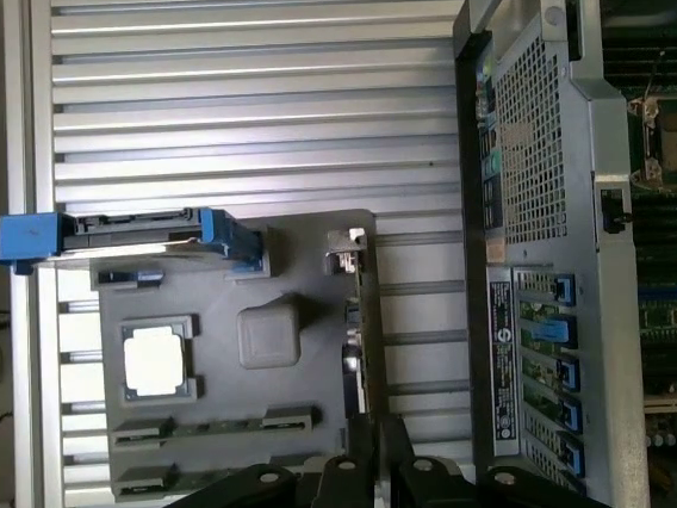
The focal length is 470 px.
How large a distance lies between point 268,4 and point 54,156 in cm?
21.6

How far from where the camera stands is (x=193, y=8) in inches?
15.13

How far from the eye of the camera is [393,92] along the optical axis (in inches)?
14.95

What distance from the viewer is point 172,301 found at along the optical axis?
1.190 ft

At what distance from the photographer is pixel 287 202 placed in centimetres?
37.6

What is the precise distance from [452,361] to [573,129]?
210mm

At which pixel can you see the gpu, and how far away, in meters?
(360, 318), 0.289 meters

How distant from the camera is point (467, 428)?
0.368 meters

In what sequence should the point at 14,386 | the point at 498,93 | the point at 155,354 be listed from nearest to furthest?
the point at 498,93, the point at 155,354, the point at 14,386

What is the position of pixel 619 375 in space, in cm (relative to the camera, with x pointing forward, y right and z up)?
(20.0, 12.1, -5.2)

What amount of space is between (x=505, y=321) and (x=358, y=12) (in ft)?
0.900

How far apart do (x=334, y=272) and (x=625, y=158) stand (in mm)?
194

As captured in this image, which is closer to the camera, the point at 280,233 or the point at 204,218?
the point at 204,218

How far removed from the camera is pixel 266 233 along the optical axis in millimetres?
329

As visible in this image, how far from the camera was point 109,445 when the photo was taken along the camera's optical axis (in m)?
0.358

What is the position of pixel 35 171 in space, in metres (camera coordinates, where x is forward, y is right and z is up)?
(0.379, -0.247, 0.067)

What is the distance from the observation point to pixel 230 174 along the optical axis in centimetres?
37.8

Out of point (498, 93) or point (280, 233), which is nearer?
point (498, 93)
